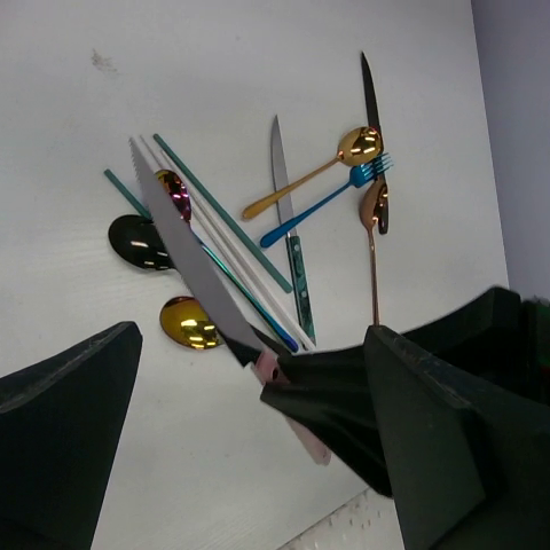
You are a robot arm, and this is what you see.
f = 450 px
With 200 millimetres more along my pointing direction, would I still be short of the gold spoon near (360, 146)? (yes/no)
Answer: Yes
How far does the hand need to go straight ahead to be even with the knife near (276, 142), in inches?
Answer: Roughly 11.8 inches
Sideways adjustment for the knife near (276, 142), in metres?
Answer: 0.012 metres to the right
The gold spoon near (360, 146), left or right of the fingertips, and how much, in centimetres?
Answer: 10.3 centimetres to the right
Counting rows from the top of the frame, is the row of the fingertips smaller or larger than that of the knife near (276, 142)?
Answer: Larger
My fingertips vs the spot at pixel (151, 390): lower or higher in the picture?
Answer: Higher
